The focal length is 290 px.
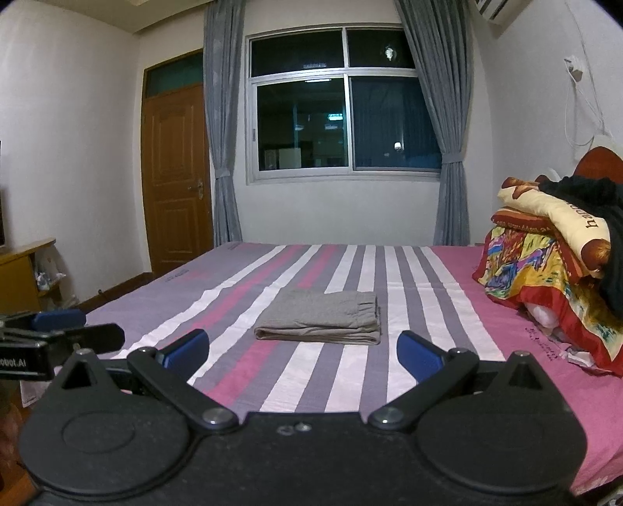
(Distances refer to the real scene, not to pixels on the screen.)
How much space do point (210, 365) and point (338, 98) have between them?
2.244 m

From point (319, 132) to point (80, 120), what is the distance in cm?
212.0

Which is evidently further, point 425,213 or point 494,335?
point 425,213

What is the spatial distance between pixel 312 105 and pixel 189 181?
1257mm

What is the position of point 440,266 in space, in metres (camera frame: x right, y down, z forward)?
(0.567, -0.013, 1.116)

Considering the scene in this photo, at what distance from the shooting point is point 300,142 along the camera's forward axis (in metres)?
2.203

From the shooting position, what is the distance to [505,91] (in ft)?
4.551

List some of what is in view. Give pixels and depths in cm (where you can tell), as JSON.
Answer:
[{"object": "cream quilt", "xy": [564, 212]}, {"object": "bed sheet", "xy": [175, 277], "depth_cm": 108.3}]

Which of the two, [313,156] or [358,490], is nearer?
[358,490]

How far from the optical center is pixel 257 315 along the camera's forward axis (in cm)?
76.8

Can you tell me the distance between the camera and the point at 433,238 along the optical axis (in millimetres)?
2096

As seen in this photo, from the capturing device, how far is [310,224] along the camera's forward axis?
226.5 centimetres

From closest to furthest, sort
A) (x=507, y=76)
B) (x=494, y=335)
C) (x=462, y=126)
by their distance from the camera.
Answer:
(x=494, y=335) → (x=507, y=76) → (x=462, y=126)

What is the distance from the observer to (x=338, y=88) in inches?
79.51

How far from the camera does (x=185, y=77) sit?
2115 millimetres

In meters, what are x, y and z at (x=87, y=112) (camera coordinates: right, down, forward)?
(-1.925, -1.384, 1.683)

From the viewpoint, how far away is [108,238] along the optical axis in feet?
7.149

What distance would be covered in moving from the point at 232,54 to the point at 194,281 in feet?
6.792
